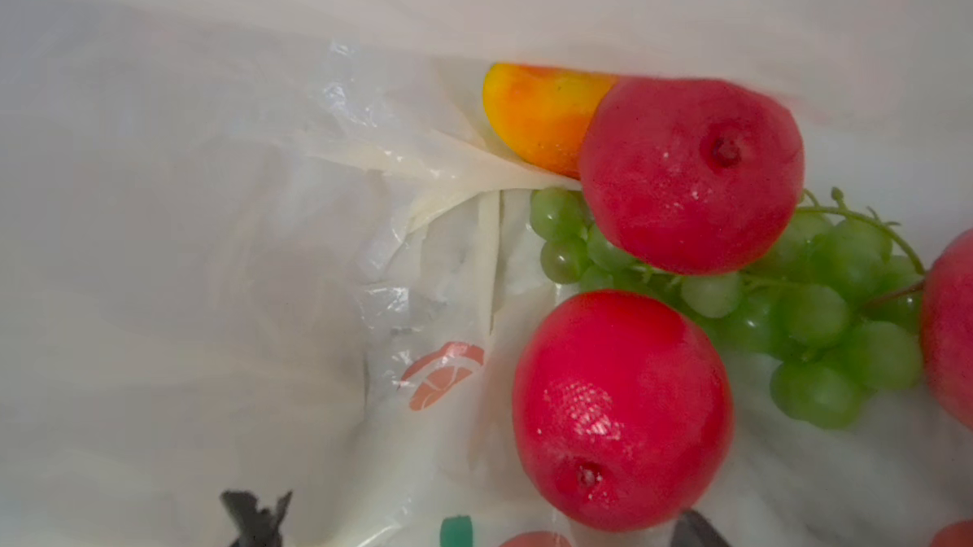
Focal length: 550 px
### With the gripper not moving, is it right or left that the red fruit near (693, 150) must go in the image to align with it?
left

### fingertips short of the red fruit near (693, 150) after moving the gripper 9.2 centimetres forward? Return a boolean.
false

